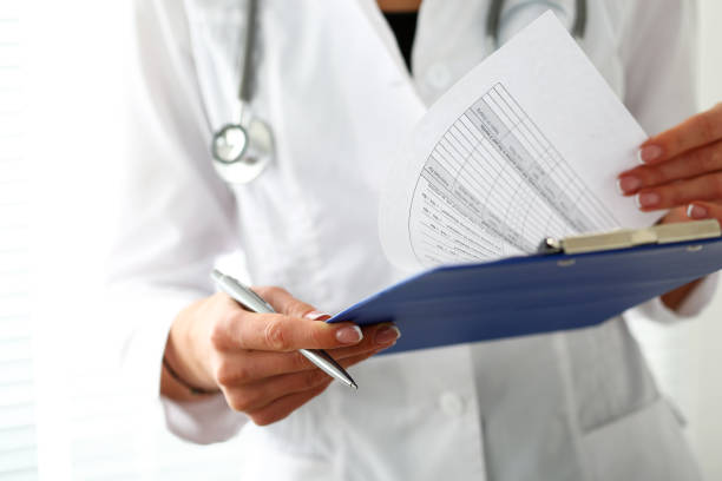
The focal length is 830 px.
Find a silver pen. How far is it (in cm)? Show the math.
Pixel: (266, 307)
Edge pixels: (212, 271), (358, 388)
Size in the image = sqrt((358 - 212)^2 + (388 - 271)^2) = 187 px
Real size ≈ 14.3 cm
Distance = focal length * real size / size in the image = 830 * 14.3 / 187 = 63.5 cm
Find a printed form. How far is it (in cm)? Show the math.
Pixel: (513, 158)
Edge pixels: (386, 250), (610, 90)
Size in the image = sqrt((610 - 386)^2 + (250 - 90)^2) = 275 px
Real size ≈ 19.7 cm
Distance = focal length * real size / size in the image = 830 * 19.7 / 275 = 59.5 cm
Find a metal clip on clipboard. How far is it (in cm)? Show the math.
Pixel: (634, 238)
Edge pixels: (539, 248), (719, 226)
Size in the image = sqrt((719 - 539)^2 + (248 - 226)^2) = 181 px
Real size ≈ 11.0 cm
Distance = focal length * real size / size in the image = 830 * 11.0 / 181 = 50.4 cm
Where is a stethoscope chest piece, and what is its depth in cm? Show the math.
Pixel: (242, 151)
Edge pixels: (220, 175), (267, 124)
Size in the image = sqrt((267 - 220)^2 + (175 - 124)^2) = 69 px
Real size ≈ 6.5 cm
Distance = focal length * real size / size in the image = 830 * 6.5 / 69 = 78.2 cm
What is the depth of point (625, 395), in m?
0.857
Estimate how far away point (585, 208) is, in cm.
65.4
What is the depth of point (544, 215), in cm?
63.4
